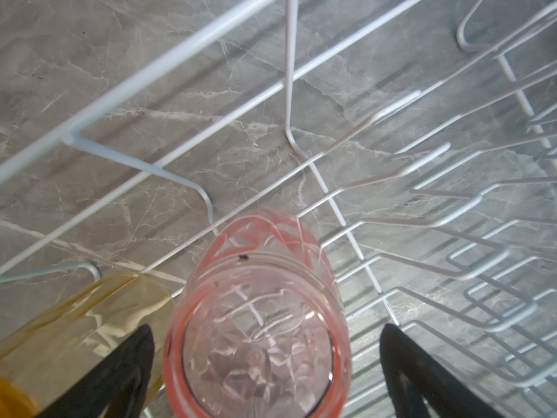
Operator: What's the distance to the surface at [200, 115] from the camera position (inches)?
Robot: ~7.3 inches
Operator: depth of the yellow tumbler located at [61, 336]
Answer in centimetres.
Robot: ~10.4 centimetres
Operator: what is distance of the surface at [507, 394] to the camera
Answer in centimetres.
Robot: ~20.1 centimetres
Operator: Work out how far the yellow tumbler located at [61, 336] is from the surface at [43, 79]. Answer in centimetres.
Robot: ~19.5 centimetres
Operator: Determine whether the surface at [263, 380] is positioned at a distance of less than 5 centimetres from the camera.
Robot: no
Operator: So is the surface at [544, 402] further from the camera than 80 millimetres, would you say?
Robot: yes
